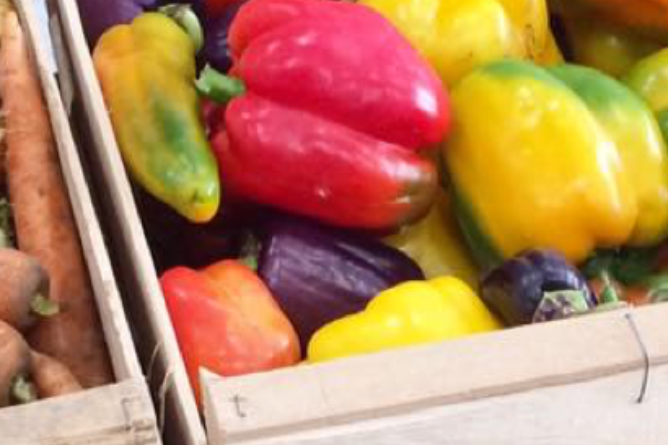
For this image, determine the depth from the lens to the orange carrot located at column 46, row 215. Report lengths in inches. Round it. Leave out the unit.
45
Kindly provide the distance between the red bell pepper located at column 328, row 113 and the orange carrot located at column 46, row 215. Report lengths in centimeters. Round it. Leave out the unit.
12
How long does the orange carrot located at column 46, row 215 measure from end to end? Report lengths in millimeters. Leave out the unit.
156
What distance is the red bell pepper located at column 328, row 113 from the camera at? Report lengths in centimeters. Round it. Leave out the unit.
114
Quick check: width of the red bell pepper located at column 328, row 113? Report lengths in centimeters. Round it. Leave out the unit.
9
